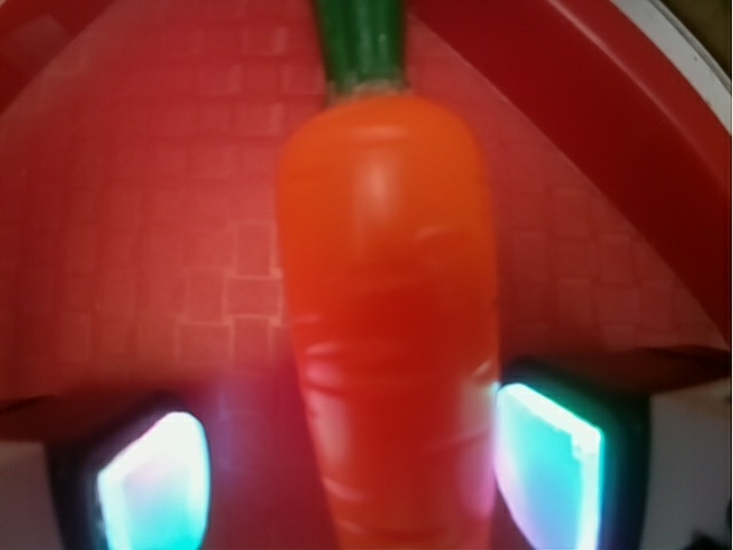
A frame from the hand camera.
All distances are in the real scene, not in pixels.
<question>Calculate the distance from the spot at (131,141) to the spot at (50,105).</question>
<answer>22 mm</answer>
<question>How far off is the spot at (719,270) from whoever took this picture?
a. 65 mm
b. 18 mm
c. 28 mm
d. 43 mm</question>
<answer>a</answer>
<question>Camera distance of the spot at (522,37)?
a. 99 mm
b. 65 mm</question>
<answer>b</answer>
<question>what depth is the spot at (266,262) at
a. 36 mm
b. 74 mm</question>
<answer>b</answer>
<question>What is the depth value of the spot at (592,97)?
a. 208 mm
b. 116 mm
c. 64 mm</question>
<answer>c</answer>
